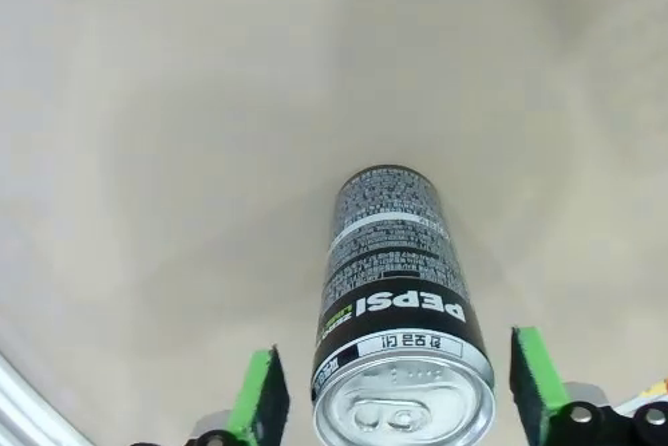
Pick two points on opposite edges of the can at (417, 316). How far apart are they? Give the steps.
Physical span ≈ 4.8 cm
Endpoints: (320, 316), (475, 316)
Span in the image = 475 - 320 = 155 px
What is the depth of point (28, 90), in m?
0.212
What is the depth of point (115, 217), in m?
0.251
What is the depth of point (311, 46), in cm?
21.3
